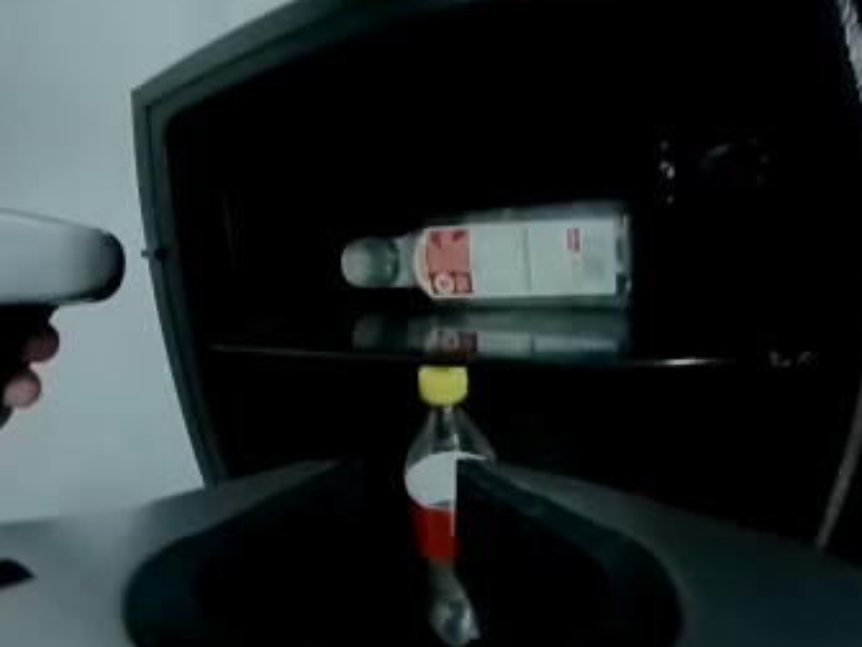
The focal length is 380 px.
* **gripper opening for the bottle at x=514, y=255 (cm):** 5.1
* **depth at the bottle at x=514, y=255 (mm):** 211
